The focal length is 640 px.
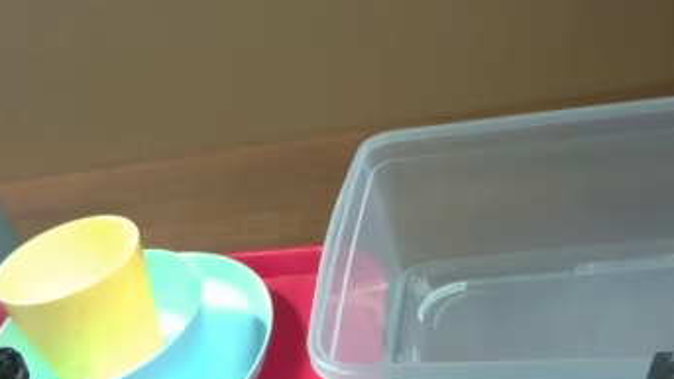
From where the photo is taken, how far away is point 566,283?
1.213 ft

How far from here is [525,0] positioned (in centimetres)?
55.9

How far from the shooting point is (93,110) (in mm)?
654

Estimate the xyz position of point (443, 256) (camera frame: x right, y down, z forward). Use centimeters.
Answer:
(6.5, 4.0, 39.2)

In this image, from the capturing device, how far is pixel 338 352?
0.231 metres

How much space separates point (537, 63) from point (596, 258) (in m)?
0.265

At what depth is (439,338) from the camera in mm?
353

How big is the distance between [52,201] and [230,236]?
0.757 ft

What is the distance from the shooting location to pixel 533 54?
584mm

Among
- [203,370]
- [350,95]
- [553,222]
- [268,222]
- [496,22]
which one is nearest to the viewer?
[203,370]

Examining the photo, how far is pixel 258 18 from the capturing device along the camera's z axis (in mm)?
586

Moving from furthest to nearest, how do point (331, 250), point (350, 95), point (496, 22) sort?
point (350, 95)
point (496, 22)
point (331, 250)

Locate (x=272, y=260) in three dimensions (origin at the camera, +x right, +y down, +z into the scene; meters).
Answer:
(-0.043, 0.047, 0.433)

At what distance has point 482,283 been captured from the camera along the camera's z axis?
1.258 ft

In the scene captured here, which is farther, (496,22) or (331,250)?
(496,22)

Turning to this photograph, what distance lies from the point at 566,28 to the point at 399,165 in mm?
303

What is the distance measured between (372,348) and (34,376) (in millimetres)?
187

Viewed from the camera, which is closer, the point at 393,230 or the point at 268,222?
the point at 393,230

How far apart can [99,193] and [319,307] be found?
43.0cm

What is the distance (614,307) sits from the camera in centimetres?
34.8

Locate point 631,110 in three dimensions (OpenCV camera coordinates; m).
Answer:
(0.156, -0.042, 0.333)

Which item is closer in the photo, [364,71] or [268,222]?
[268,222]

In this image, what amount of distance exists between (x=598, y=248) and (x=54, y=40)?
1.721ft
